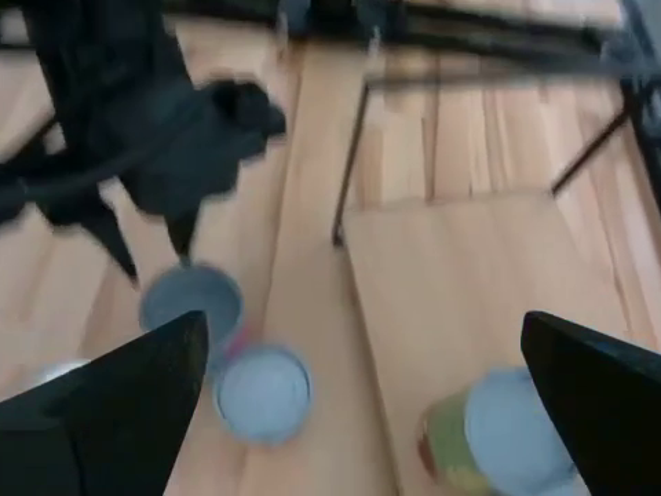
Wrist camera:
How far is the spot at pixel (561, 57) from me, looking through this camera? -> That's 55.8 centimetres.
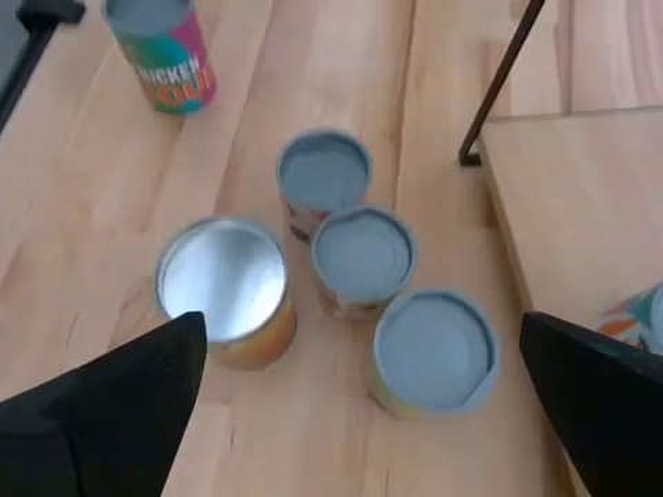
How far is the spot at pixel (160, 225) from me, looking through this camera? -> That's 34.3 centimetres.
